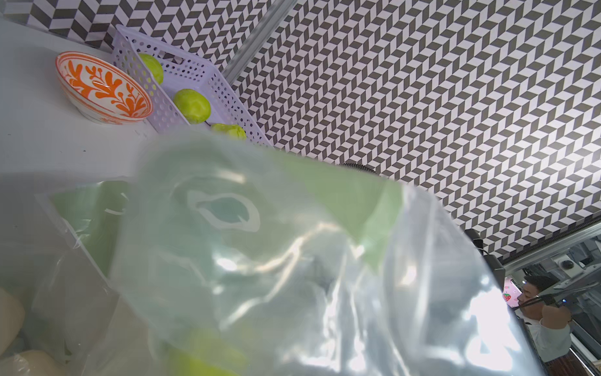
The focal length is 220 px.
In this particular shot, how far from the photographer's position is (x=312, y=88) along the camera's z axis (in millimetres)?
709

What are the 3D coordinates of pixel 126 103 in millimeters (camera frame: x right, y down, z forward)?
(-309, -139, 438)

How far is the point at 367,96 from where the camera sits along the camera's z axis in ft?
2.158

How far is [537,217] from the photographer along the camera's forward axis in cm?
54.8

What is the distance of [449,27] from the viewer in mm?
563

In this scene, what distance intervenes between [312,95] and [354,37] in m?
0.188

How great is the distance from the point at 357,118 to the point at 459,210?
0.405 meters

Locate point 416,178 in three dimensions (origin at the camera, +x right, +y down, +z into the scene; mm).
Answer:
(361, -25, 645)

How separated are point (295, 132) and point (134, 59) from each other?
1.383 ft

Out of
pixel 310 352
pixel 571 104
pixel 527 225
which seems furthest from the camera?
pixel 527 225

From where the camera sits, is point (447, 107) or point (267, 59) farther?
point (267, 59)

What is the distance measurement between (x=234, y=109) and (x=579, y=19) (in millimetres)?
868

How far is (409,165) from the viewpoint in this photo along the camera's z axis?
2.121 feet

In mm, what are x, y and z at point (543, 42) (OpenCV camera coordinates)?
(591, -335, 497)

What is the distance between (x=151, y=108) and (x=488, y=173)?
81.9 cm

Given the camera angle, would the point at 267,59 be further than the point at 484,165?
Yes

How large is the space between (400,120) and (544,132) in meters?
0.360

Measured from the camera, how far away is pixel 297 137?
753 millimetres

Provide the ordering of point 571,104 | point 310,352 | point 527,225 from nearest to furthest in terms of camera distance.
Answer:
point 310,352, point 571,104, point 527,225

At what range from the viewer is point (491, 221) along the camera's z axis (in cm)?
59.0

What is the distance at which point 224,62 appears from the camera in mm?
741

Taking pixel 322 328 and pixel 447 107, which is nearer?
pixel 322 328

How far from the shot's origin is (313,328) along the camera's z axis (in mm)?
120
